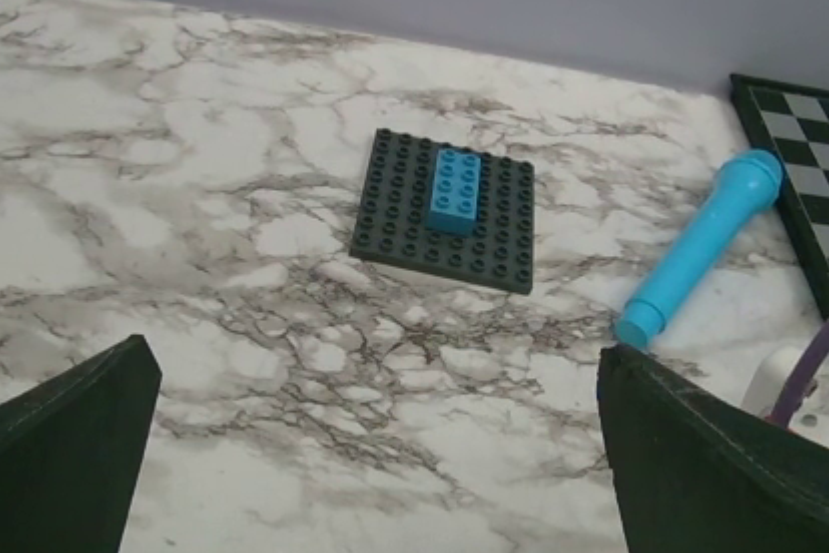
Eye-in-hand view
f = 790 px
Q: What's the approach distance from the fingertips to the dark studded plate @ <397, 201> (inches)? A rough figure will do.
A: 12
